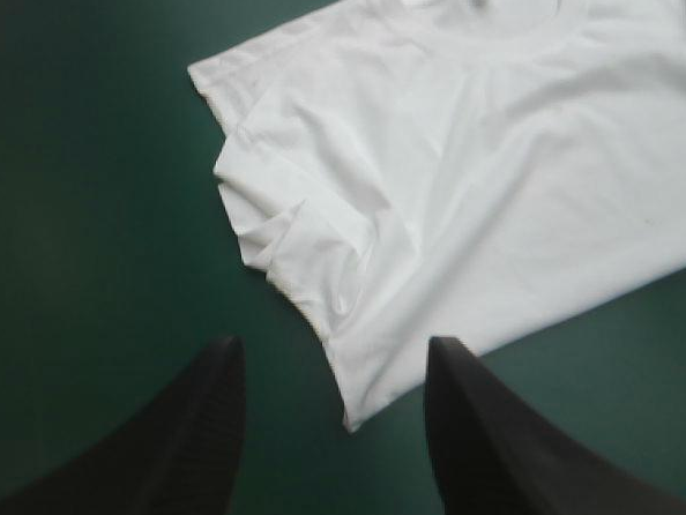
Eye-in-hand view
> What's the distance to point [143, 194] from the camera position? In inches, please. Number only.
17.4
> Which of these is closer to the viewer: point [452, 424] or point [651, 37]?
point [452, 424]
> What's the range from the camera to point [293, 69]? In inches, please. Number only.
18.5
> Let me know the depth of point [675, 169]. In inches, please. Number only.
17.0
